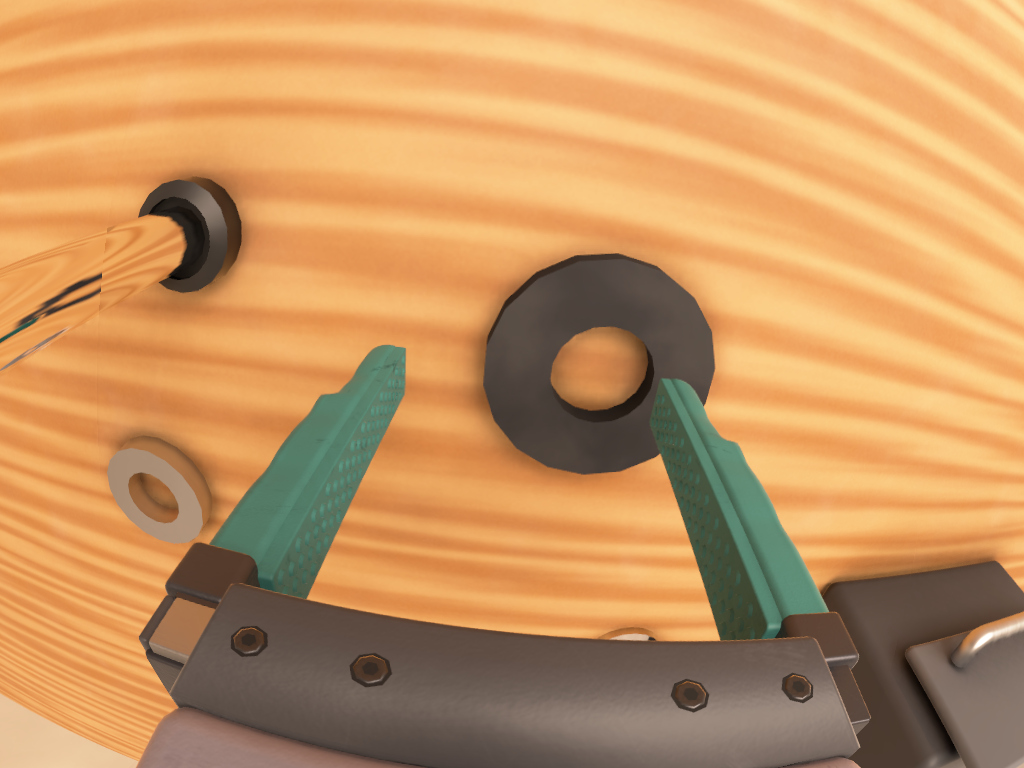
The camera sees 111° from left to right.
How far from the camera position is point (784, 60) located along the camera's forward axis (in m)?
0.152

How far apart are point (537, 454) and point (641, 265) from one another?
84 mm

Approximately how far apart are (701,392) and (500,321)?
8.4 centimetres

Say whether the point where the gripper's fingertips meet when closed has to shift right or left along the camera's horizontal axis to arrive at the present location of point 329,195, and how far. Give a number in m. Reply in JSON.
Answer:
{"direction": "left", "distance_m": 0.072}

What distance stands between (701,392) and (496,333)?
0.084m

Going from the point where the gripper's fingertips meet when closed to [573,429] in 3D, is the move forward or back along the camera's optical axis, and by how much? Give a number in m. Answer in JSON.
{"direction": "forward", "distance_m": 0.038}

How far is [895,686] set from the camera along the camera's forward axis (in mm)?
191

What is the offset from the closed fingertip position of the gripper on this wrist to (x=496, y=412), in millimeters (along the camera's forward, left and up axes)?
(34, 12, -10)

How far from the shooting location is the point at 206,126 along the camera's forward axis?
159 mm

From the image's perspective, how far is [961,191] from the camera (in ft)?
0.555

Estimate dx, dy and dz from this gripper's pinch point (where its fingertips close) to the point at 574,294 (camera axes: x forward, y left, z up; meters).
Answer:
(0.014, -0.016, 0.032)

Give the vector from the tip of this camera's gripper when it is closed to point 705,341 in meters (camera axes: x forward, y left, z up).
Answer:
(0.022, -0.067, 0.017)

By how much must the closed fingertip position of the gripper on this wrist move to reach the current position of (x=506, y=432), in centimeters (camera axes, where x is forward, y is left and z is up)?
(3.8, 0.8, -1.8)

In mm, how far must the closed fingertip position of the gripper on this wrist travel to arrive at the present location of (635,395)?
60

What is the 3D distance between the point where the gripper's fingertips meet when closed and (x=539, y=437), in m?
0.044

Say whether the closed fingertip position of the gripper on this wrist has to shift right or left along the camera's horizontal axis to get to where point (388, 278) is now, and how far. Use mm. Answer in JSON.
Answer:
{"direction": "left", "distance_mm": 51}

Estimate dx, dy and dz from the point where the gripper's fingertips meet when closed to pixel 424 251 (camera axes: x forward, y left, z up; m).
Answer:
(0.016, 0.038, 0.048)

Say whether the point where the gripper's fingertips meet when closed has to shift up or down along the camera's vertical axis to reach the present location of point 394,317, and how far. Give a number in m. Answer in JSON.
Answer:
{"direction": "up", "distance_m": 0.026}

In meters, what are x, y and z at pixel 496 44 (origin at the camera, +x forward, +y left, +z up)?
(0.152, 0.005, 0.114)

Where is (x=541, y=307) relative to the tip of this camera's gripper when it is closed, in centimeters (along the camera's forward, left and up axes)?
(1.6, -0.4, 2.7)
